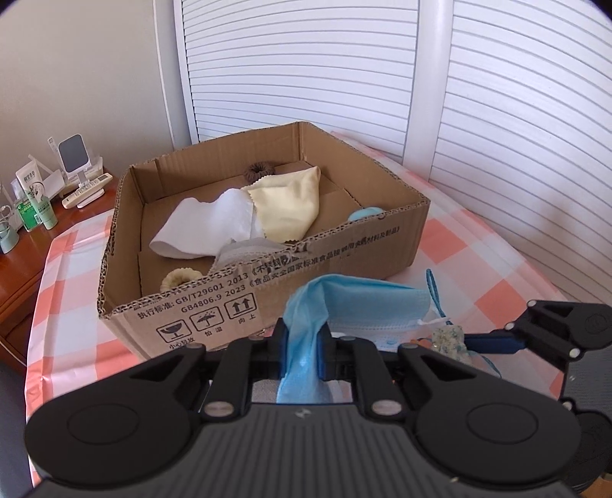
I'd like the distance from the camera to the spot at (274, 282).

18.2 cm

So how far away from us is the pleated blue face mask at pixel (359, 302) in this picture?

14.5 cm

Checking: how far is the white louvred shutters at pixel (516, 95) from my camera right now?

25.4 cm

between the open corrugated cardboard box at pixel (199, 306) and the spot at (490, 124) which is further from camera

the spot at (490, 124)

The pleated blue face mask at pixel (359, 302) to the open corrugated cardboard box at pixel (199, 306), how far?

9.4 cm

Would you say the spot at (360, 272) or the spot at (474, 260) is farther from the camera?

the spot at (474, 260)

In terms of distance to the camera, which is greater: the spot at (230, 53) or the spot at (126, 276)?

the spot at (230, 53)

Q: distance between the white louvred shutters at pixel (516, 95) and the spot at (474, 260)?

24.0 cm

